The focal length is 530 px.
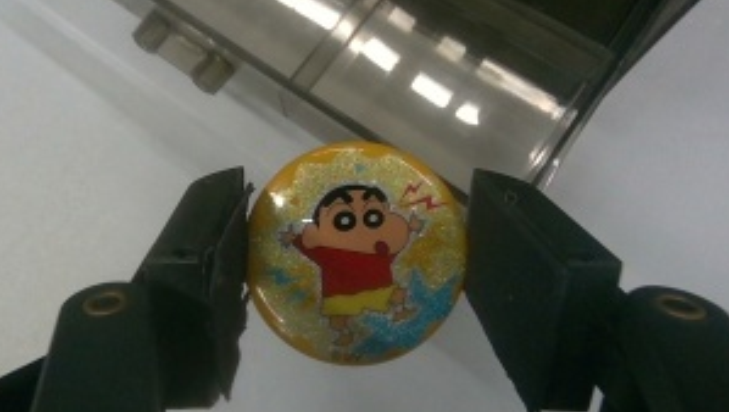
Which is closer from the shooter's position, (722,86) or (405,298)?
(405,298)

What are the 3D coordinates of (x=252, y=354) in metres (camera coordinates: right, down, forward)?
(-0.038, 0.050, 0.177)

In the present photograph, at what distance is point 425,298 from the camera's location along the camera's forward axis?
0.288 feet

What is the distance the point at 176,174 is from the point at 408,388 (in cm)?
11.2

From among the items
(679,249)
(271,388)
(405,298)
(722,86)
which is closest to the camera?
(405,298)

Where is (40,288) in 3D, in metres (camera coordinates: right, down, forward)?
(-0.115, 0.030, 0.176)

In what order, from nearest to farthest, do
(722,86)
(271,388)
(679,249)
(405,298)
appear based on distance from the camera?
(405,298) → (271,388) → (679,249) → (722,86)

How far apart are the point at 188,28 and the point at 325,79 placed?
6.8 centimetres

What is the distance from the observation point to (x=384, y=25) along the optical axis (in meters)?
0.219

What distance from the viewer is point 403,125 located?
206mm

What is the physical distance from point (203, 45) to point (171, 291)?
10.9cm

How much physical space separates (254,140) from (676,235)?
0.513 feet

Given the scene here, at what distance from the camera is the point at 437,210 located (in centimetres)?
8.9

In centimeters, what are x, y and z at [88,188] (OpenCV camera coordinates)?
(-10.4, -0.6, 18.9)

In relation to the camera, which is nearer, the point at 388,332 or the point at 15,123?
the point at 388,332

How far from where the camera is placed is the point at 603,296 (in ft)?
0.236

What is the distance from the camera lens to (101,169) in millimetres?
191

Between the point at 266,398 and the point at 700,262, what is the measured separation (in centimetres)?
15.7

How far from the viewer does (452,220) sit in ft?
0.296

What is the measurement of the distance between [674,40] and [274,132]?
0.547 ft

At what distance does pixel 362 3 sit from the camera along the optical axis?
0.222 metres

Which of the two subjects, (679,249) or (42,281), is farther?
(679,249)

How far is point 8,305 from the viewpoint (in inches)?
6.84
